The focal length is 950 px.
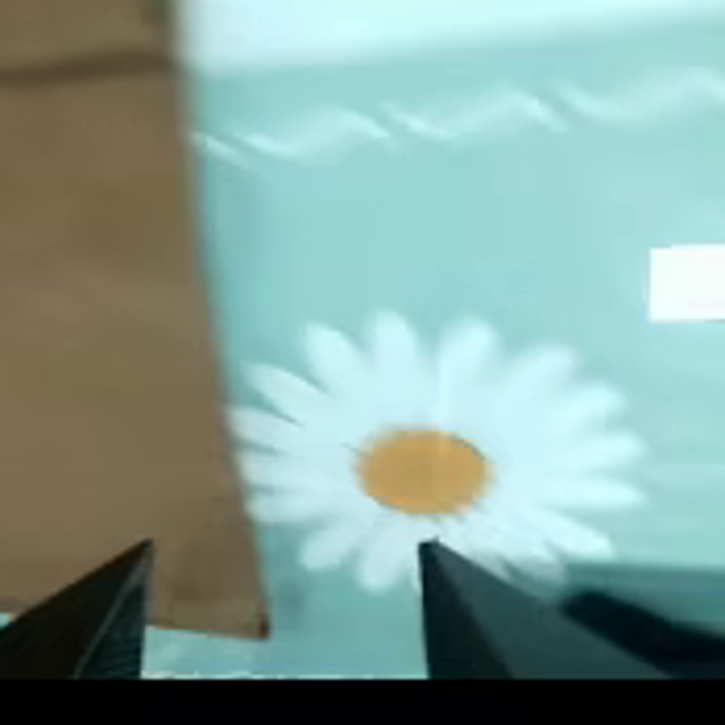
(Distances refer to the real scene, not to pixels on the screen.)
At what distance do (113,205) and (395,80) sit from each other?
0.083 m

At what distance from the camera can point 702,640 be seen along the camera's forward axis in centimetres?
36.3

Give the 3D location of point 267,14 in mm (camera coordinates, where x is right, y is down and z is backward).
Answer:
(-21, -77, -212)

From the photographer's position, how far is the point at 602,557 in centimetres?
33.3

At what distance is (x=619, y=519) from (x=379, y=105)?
0.167 metres

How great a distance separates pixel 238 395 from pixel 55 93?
0.108 m

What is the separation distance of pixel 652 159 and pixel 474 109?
4.3 centimetres

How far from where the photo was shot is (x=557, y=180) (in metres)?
0.235

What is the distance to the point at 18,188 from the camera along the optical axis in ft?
0.820

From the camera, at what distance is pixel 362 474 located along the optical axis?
1.041 ft

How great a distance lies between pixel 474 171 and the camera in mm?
236

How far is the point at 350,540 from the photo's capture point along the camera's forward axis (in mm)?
342

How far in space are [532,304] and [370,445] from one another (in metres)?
0.075

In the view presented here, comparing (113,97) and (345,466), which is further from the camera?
(345,466)

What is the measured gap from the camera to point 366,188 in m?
0.241

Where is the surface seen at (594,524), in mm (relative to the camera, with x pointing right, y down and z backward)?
(76, 54, -322)

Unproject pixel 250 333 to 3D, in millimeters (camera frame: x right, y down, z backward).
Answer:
(-33, -9, -279)

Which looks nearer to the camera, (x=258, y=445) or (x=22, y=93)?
(x=22, y=93)

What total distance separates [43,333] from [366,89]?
130 millimetres

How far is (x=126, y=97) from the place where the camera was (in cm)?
22.9
